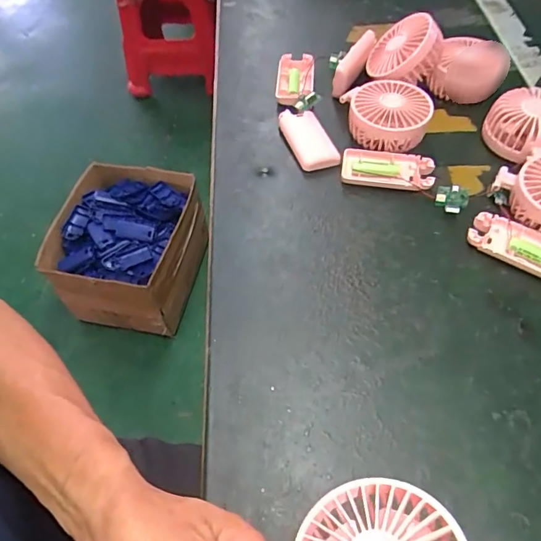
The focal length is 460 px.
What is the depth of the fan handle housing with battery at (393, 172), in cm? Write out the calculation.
Opposite edges: (341, 168), (435, 178)
Physical size ≈ 10.1 cm
Apparent size = √((435 − 341)² + (178 − 168)²) = 95 px
Depth = focal length × physical size / apparent size = 460 × 10.1 / 95 = 48.9 cm
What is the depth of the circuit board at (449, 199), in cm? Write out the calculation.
Opposite edges: (434, 199), (468, 199)
Physical size ≈ 3.4 cm
Apparent size = 468 − 434 = 34 px
Depth = focal length × physical size / apparent size = 460 × 3.4 / 34 = 46.0 cm
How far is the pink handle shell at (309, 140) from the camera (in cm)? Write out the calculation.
Opposite edges: (289, 110), (323, 169)
Physical size ≈ 7.6 cm
Apparent size = √((323 − 289)² + (169 − 110)²) = 68 px
Depth = focal length × physical size / apparent size = 460 × 7.6 / 68 = 51.4 cm
